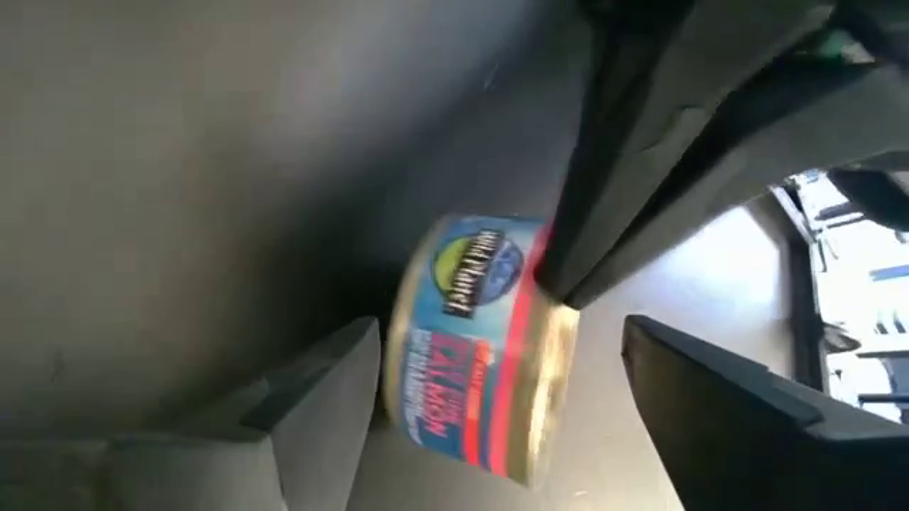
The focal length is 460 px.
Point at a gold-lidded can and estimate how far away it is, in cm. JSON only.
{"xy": [480, 331], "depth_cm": 11.8}
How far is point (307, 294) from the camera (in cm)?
16.4
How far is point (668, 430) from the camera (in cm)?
8.7
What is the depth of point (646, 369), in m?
0.09
